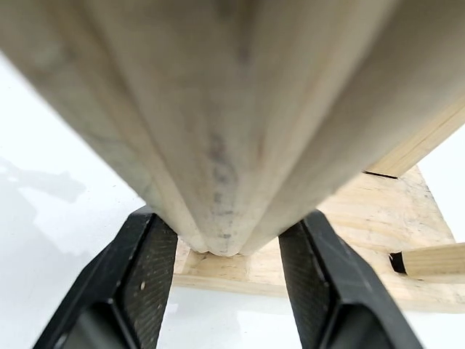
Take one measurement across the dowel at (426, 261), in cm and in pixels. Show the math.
Physical size ≈ 2.1 cm
Edge pixels: (426, 247), (426, 281)
Size in pixels = 281 - 247 = 34 px
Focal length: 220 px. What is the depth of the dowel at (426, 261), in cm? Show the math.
Distance = focal length × physical size / size in pixels = 220 × 2.1 / 34 = 13.6 cm
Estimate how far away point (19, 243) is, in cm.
13.7
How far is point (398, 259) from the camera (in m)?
0.14
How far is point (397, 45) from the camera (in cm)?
2.8
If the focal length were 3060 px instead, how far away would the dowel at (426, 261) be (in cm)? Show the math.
Distance = focal length × physical size / size in pixels = 3060 × 2.1 / 34 = 189.0 cm
